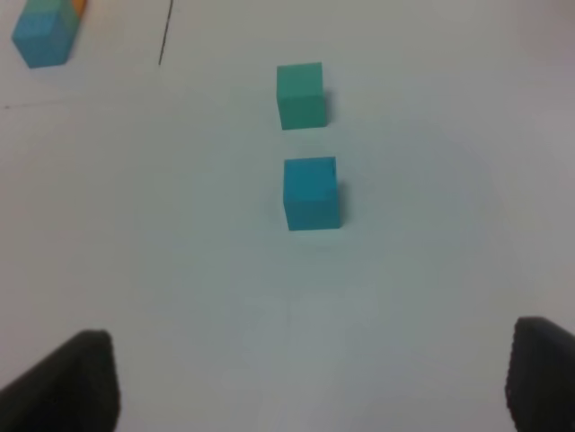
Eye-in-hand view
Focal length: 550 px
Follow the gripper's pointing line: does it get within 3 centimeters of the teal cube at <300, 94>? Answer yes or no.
Yes
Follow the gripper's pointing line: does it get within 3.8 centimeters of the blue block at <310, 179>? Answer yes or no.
No
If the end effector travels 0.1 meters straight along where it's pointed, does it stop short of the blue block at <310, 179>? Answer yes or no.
Yes
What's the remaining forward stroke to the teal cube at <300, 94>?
0.341 meters
